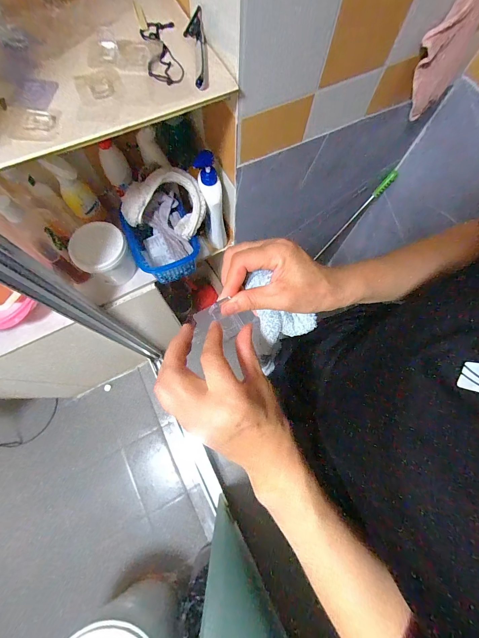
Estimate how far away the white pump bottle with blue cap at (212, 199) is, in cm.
64.6
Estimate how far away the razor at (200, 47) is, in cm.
37.0
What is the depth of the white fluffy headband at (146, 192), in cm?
61.4
